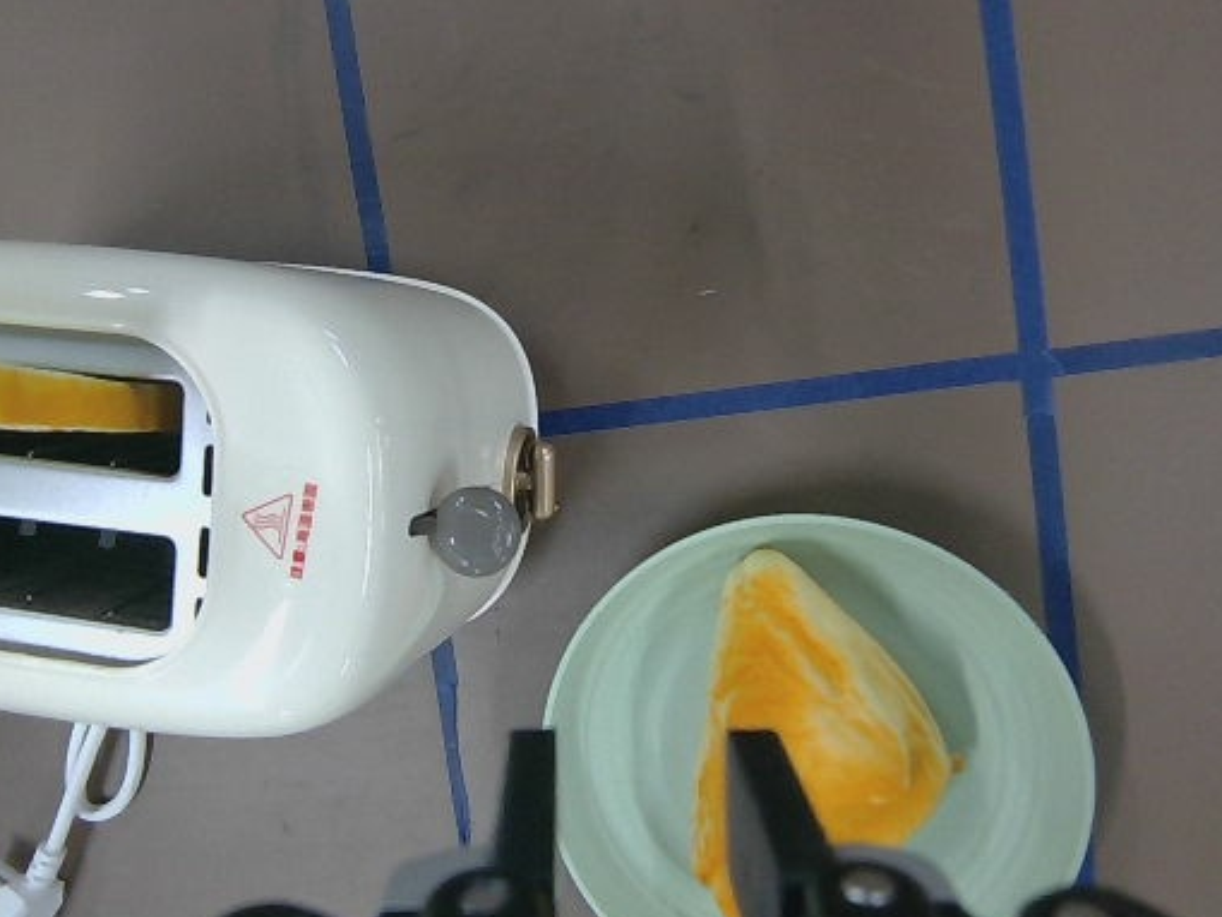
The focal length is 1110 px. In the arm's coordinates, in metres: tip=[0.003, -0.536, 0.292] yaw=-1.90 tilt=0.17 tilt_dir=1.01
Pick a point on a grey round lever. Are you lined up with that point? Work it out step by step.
Grey round lever: at (474, 526)
Going straight down, the gripper lands at: (709, 509)
Offset right in the picture: about -0.055 m
Offset up in the picture: about 0.017 m
Picture right, in the arm's axes = (cos(yaw), sin(yaw)) = (cos(-1.90), sin(-1.90)) = (-0.323, -0.946)
Picture up, in the arm's axes = (-sin(yaw), cos(yaw)) = (0.946, -0.323)
Move = offset right * picture right + offset up * picture up = -0.055 * (-0.323, -0.946) + 0.017 * (0.946, -0.323) = (0.034, 0.047) m
New position = tip + move = (0.003, -0.536) + (0.034, 0.047) = (0.037, -0.489) m
Length of the move = sqrt(0.034^2 + 0.047^2) = 0.058 m
Lined up (within 0.02 m)? 0.058 >= 0.02, so no
